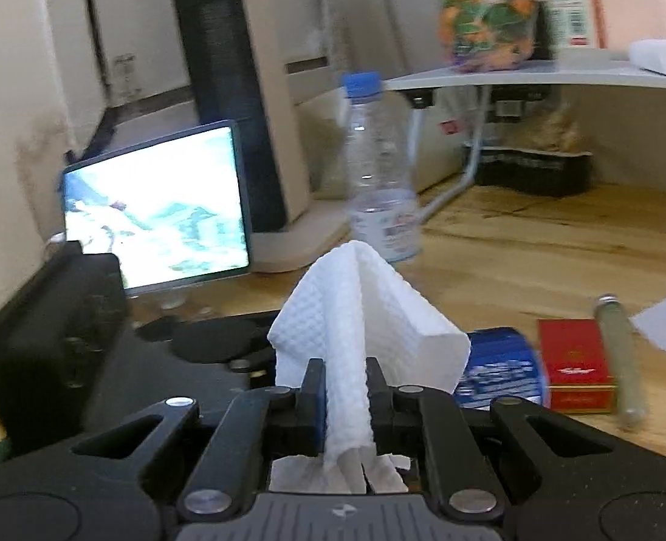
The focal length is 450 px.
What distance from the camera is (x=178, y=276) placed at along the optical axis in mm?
482

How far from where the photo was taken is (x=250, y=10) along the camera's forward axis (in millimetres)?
486

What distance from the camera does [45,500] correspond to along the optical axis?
0.163 feet

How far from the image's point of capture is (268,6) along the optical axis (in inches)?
20.28

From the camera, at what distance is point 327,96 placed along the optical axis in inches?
25.38

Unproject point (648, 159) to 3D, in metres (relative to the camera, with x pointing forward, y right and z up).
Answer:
(0.568, 0.496, 0.174)

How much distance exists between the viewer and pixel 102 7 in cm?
49.2

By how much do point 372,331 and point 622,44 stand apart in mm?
667

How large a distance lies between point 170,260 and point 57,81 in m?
0.30

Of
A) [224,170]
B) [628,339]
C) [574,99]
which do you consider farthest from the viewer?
[574,99]

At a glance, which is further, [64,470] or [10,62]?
[10,62]

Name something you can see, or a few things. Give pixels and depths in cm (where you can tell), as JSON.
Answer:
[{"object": "white textured paper towel", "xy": [363, 322], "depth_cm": 12.6}, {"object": "tablet", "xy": [156, 206], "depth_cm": 48.2}, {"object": "glass tube", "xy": [621, 358]}, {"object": "blue can", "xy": [502, 367]}, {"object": "red box", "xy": [575, 364], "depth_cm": 28.5}, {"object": "small folding table", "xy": [600, 79], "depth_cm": 33.6}]

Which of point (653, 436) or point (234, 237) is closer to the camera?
point (653, 436)

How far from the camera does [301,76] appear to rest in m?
0.80

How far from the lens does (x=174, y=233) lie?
18.91 inches

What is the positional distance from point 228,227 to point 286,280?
10.5 cm

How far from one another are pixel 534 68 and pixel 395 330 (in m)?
0.40

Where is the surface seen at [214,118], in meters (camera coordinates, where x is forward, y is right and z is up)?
(0.567, -0.159, 0.203)
